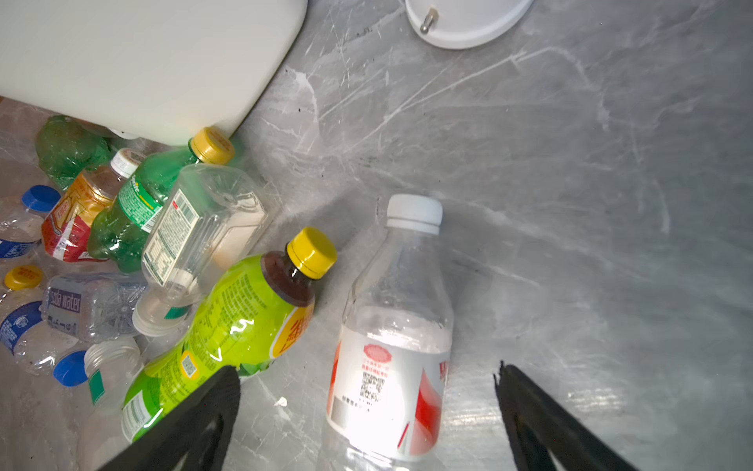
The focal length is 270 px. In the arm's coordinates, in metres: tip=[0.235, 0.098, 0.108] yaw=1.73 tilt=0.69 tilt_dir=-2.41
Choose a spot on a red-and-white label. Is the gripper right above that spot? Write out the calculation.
Red-and-white label: at (391, 351)
Going straight down, the gripper lands at: (396, 346)
Gap right in the picture ≈ -0.002 m
Gap up in the picture ≈ -0.003 m
Picture right, in the arm's axes = (cos(yaw), sin(yaw)) = (cos(1.73), sin(1.73)) = (-0.159, 0.987)
Picture up, in the arm's axes = (-sin(yaw), cos(yaw)) = (-0.987, -0.159)
Move = gap right · picture right + gap up · picture up = -0.002 · (-0.159, 0.987) + (-0.003) · (-0.987, -0.159) = (0.003, -0.001) m
Goal = tip + move = (0.235, 0.098) + (0.003, -0.001) = (0.238, 0.097) m
Distance to move = √(0.003² + (-0.001)²) = 0.003 m
Lined up (within 0.02 m)? 0.003 < 0.02, so yes
